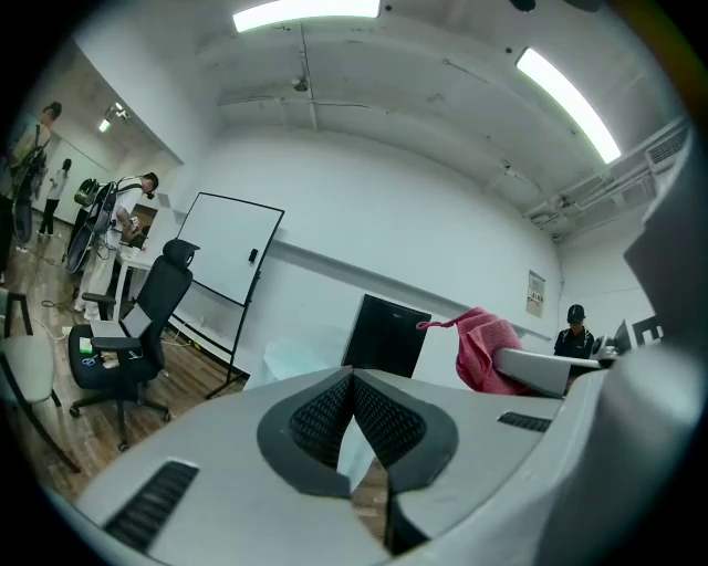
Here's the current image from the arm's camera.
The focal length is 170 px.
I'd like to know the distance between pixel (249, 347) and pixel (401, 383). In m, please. They're about 1.802m apart.
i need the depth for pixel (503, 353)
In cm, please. I'd say 11.6cm.
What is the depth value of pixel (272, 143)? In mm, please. Around 1557mm.
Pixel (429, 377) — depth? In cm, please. It's 138.2cm away.
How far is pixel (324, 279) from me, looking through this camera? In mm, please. I'd estimate 1524mm.
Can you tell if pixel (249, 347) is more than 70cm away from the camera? yes
